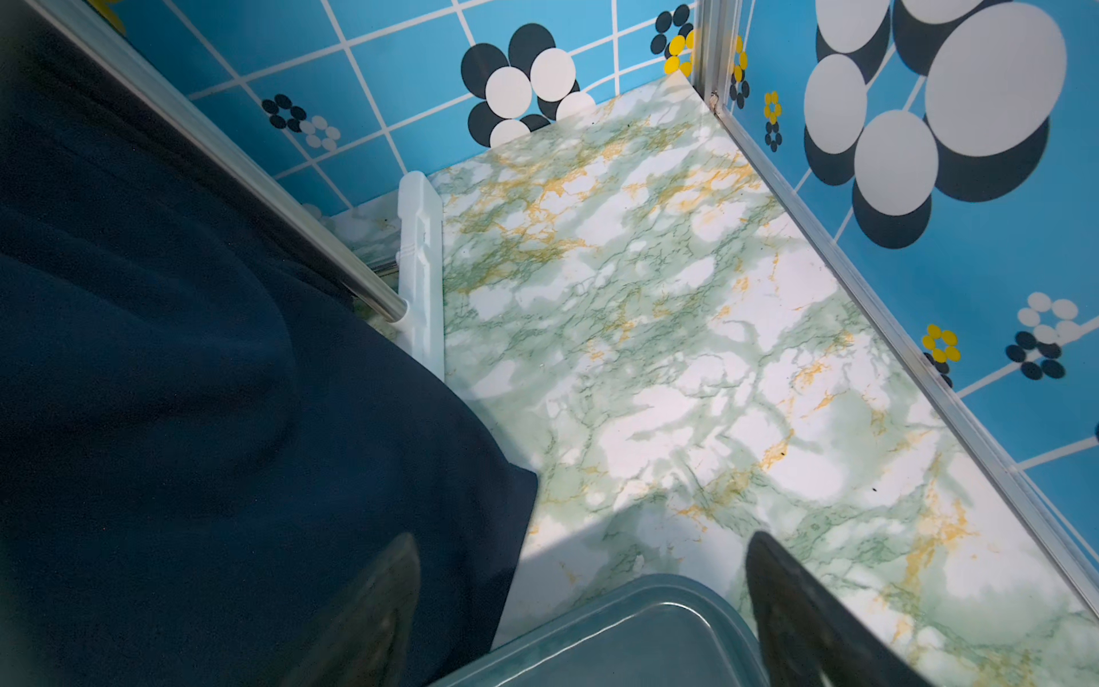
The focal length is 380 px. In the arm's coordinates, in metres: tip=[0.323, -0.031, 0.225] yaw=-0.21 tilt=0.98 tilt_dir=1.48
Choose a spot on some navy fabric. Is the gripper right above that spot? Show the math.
Navy fabric: at (226, 439)
Where the gripper would land: (623, 562)
Gap right in the picture ≈ -0.155 m
Gap up in the picture ≈ 0.040 m
Picture right, in the arm's axes = (cos(yaw), sin(yaw)) = (cos(-0.21), sin(-0.21)) = (0.978, -0.208)
Picture up, in the arm's axes = (-sin(yaw), cos(yaw)) = (0.208, 0.978)
Move = gap right * picture right + gap up * picture up = -0.155 * (0.978, -0.208) + 0.040 * (0.208, 0.978) = (-0.143, 0.071) m
Goal = tip + move = (0.323, -0.031) + (-0.143, 0.071) = (0.180, 0.040) m
Distance to move = sqrt((-0.143)^2 + 0.071^2) = 0.160 m
Lined up (within 0.02 m)? 0.160 >= 0.02, so no
